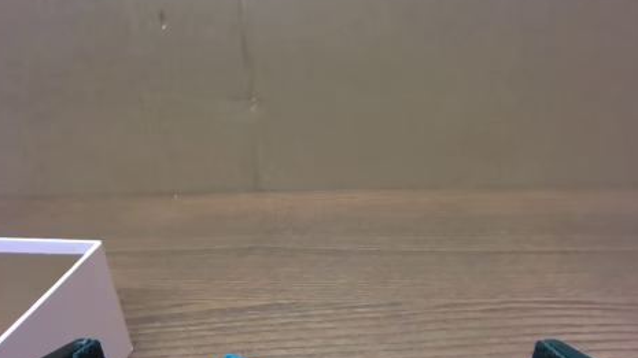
Checking: how far is point (x=609, y=159) from my camera right now? [m] Format: JSON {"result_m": 0.605}
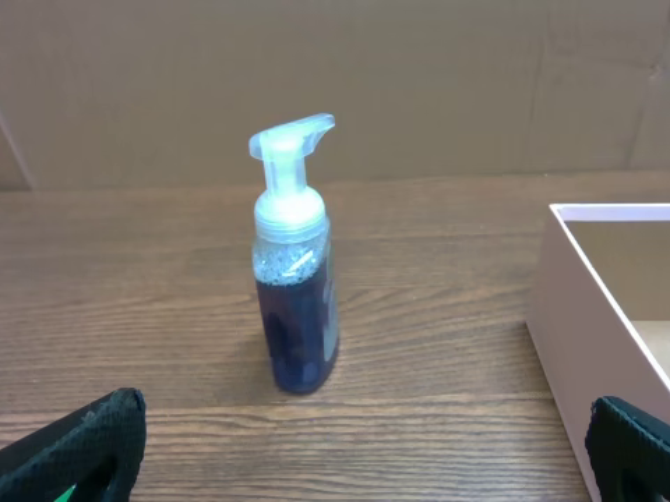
Checking: how far is point (x=328, y=473) from my camera right now? [m] Format: JSON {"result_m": 0.254}
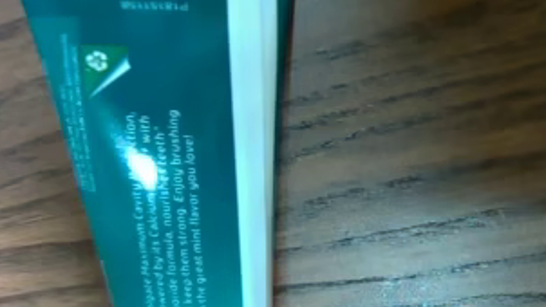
Checking: how far is point (x=297, y=2) from my camera right now? [m] Format: JSON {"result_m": 0.082}
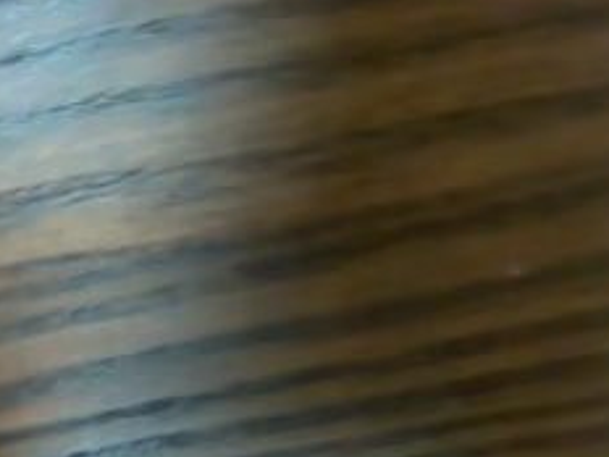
Checking: how far is point (x=129, y=27) from my camera right now? [m] Format: JSON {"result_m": 0.073}
